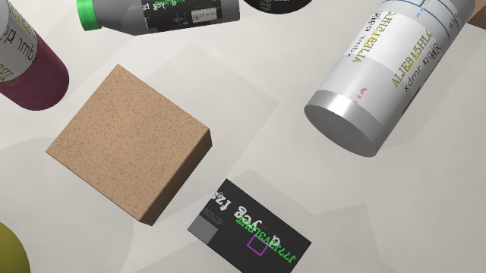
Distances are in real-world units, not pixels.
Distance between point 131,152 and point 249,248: 11.8 cm
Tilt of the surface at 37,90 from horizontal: 90°
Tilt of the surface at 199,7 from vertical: 41°
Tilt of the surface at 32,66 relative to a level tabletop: 90°
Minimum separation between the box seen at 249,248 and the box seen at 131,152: 2.7 cm
